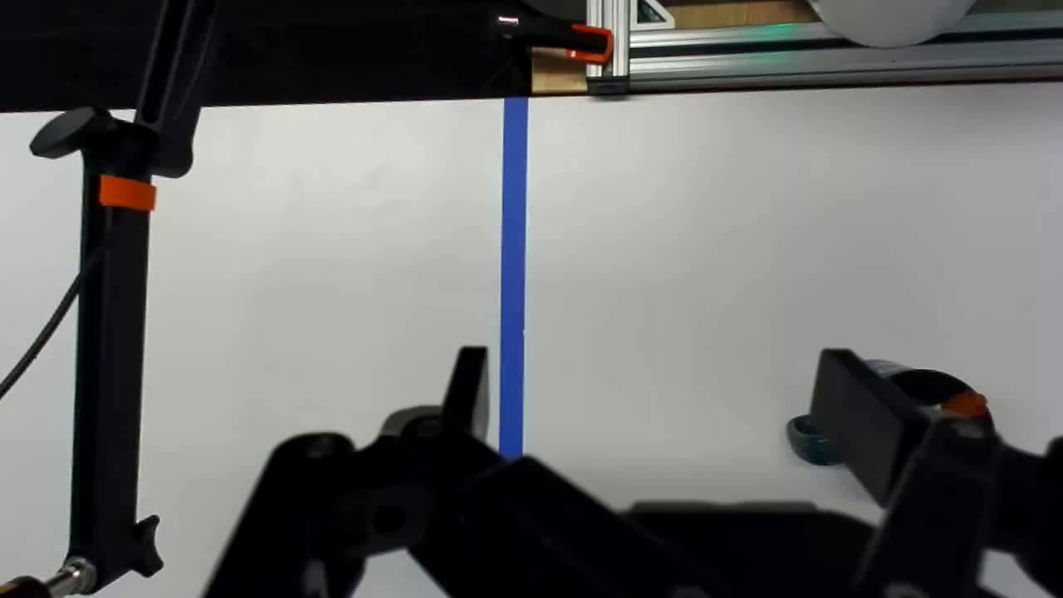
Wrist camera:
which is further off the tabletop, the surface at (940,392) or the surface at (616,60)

the surface at (940,392)

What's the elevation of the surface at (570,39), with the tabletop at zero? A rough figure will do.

3 cm

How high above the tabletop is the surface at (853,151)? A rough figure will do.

0 cm

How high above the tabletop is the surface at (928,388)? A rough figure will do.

8 cm

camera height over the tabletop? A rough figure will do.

58 cm

